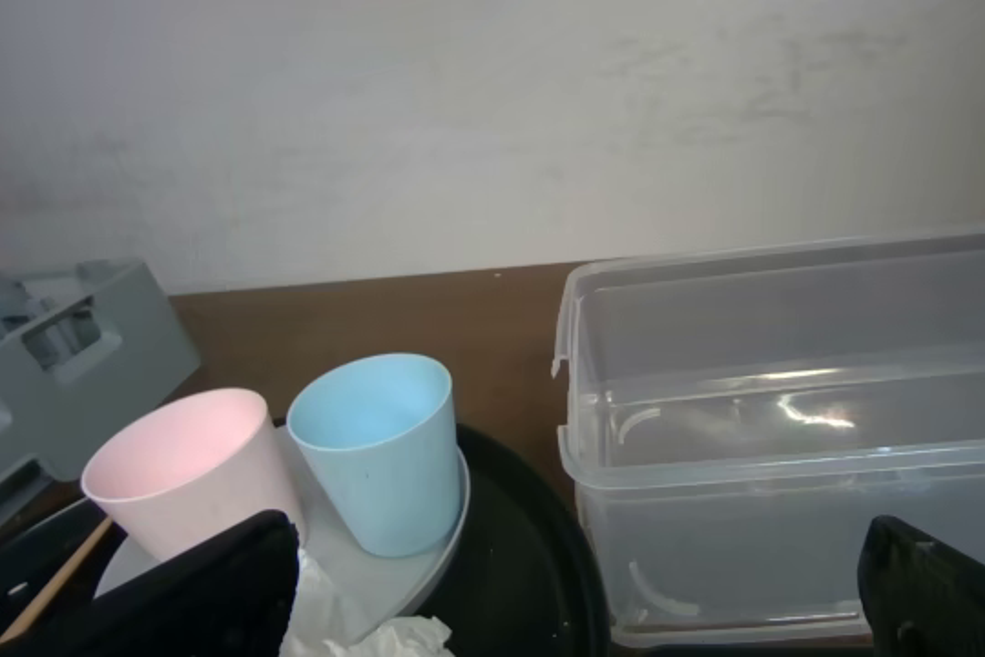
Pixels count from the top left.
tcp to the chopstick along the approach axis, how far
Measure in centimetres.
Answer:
Roughly 13.9 centimetres.
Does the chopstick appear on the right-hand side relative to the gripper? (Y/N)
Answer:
N.
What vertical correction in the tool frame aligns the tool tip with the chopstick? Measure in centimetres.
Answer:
18.8 centimetres down.
